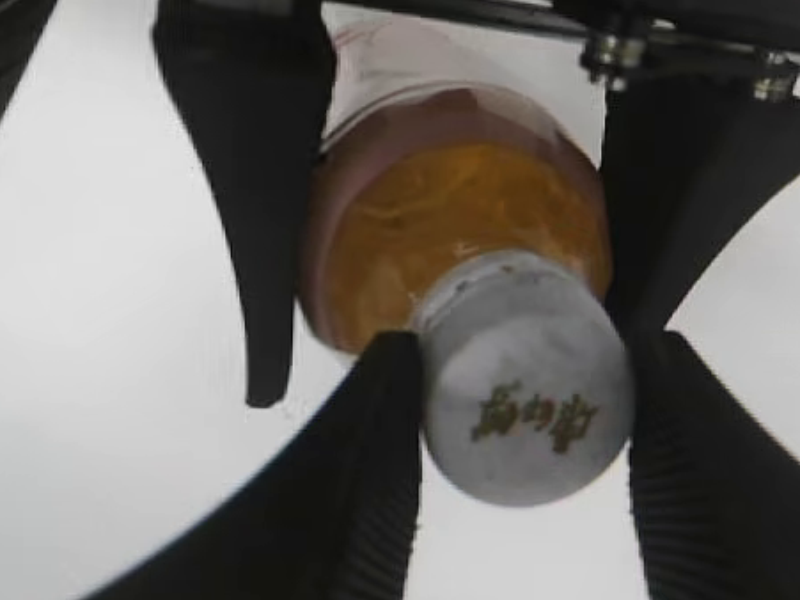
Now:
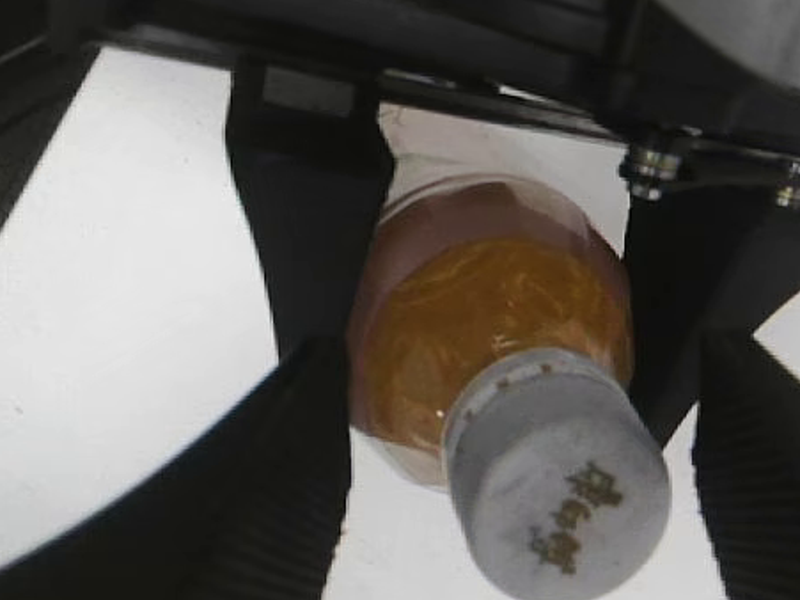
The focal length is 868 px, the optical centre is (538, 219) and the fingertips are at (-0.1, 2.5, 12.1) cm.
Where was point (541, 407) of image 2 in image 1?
[499, 305]
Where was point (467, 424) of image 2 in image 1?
[425, 326]
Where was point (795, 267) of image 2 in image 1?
[775, 163]
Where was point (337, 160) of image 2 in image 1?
[276, 57]
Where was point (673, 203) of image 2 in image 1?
[642, 98]
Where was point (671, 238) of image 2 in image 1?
[641, 145]
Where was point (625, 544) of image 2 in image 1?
[589, 444]
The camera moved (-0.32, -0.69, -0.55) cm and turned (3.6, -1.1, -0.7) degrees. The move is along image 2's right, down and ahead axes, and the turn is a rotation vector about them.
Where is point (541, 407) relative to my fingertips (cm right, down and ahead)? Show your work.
Match in image 1: (499, 305)
Lens distortion: small
With the camera's turn undone = (499, 305) rotated by (-3.6, 1.1, 0.7) degrees = (514, 360)
Disparity in y = 360 - 407 = -47 px
Pixels from centre = 360 - 219 = 141 px
Depth = (focal length · move down - pixels from centre · move ahead) / disparity = (868 · (-0.69) - 141 · (-0.55)) / (-47) = (-598.92 - (-77.55)) / (-47) = -521.37 / (-47) = 11.1 cm
Right of the camera = (x - centre x) · depth / focal length = (541 - 538) · 11.1 / 868 = 0.0 cm
Down from the camera = (y - centre y) · depth / focal length = (407 - 219) · 11.1 / 868 = 2.4 cm
From the fingertips = (right, down, depth) - fingertips = (0.0, 2.4, 11.1) - (-0.1, 2.5, 12.1) = (0.1, -0.1, -1.0) cm
Between the fingers? yes
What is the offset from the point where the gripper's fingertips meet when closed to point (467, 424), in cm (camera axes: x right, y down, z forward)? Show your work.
Match in image 1: (425, 326)
Lens distortion: small
With the camera's turn undone = (425, 326) rotated by (-3.6, 1.1, 0.7) degrees = (439, 380)
Disparity in y = 380 - 424 = -44 px
Pixels from centre = 380 - 219 = 161 px
Depth = (focal length · move down - pixels from centre · move ahead) / disparity = (868 · (-0.69) - 161 · (-0.55)) / (-44) = (-598.92 - (-88.55)) / (-44) = -510.37 / (-44) = 11.6 cm
Right of the camera = (x - centre x) · depth / focal length = (467 - 538) · 11.6 / 868 = -0.9 cm
Down from the camera = (y - centre y) · depth / focal length = (424 - 219) · 11.6 / 868 = 2.7 cm
From the fingertips = (right, down, depth) - fingertips = (-0.9, 2.7, 11.6) - (-0.1, 2.5, 12.1) = (-0.8, 0.2, -0.5) cm
Between the fingers? yes
